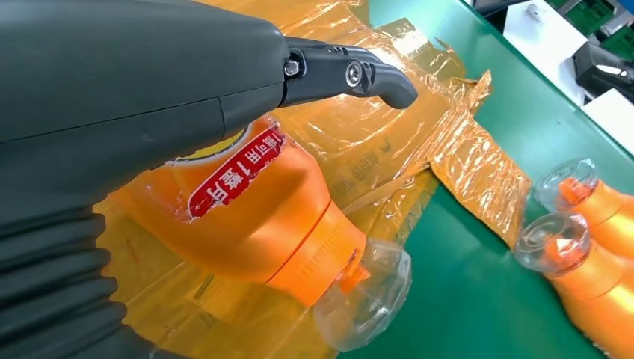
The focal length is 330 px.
[INFO] the point at (x=156, y=300) z-depth: 145 mm
[INFO] the point at (x=499, y=238) camera depth: 263 mm
[INFO] far object the point at (x=445, y=262) vs the point at (x=472, y=214): the point at (x=472, y=214)
[INFO] camera-to-point at (x=181, y=289) distance: 151 mm
[INFO] the point at (x=125, y=265) depth estimate: 146 mm
[INFO] point-to-point distance the point at (x=528, y=333)–the point at (x=499, y=238): 72 mm
